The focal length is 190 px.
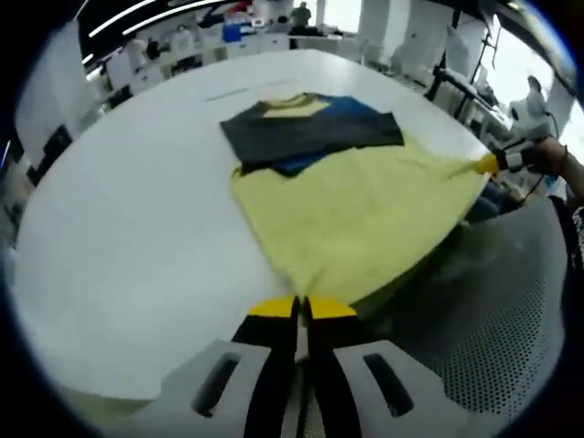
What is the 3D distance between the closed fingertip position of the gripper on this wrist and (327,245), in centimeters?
7.5

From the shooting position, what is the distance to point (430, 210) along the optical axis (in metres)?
0.22

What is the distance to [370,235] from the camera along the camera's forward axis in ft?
0.64

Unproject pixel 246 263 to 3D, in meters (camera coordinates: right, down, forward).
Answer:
(-0.054, 0.051, 0.192)

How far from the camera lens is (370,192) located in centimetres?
24.0

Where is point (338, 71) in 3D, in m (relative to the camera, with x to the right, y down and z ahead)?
(0.150, -0.549, 0.589)

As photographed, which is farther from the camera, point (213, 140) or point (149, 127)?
point (149, 127)

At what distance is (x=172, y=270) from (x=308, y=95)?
44.9cm

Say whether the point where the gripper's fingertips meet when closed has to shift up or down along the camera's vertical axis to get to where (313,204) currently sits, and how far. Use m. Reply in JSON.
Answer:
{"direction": "up", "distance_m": 0.061}

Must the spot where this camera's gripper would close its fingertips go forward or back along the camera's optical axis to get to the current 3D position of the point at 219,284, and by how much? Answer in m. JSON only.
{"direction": "forward", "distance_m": 0.053}

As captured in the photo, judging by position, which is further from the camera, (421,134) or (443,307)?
(421,134)

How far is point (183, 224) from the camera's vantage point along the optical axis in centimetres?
21.3

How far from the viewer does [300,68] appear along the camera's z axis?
0.58m

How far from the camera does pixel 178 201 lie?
0.762ft

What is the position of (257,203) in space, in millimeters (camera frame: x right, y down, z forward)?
(-49, -13, 228)

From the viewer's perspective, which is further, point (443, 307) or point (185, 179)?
point (185, 179)

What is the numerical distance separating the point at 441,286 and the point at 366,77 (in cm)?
74.8

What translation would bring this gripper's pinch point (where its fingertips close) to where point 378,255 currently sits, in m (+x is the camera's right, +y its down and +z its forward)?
(0.080, -0.011, 0.052)

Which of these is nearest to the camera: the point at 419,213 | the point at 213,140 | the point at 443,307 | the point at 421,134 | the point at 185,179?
the point at 443,307

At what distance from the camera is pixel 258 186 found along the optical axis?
242mm

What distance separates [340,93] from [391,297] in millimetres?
495

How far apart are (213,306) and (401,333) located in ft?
0.63

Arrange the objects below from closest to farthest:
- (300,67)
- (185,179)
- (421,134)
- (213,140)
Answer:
(185,179) → (213,140) → (421,134) → (300,67)

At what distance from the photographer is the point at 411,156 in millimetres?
301

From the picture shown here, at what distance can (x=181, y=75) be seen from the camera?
2.167 ft

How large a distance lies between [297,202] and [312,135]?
14.4cm

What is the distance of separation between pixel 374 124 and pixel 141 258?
45.0 cm
